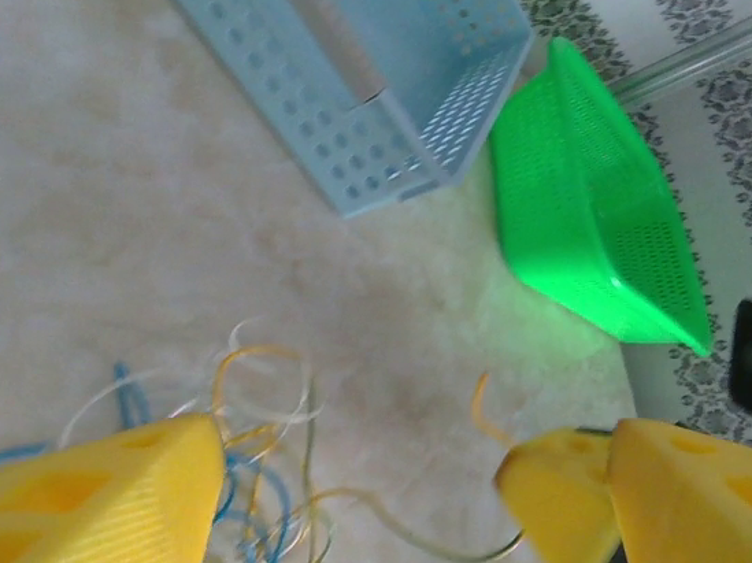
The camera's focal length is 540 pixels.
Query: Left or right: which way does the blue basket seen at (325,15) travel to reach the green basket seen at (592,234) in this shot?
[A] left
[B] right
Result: [B]
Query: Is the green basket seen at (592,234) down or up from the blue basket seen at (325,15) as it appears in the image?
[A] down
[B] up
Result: [A]
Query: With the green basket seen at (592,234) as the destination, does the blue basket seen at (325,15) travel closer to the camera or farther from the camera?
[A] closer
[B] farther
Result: [B]
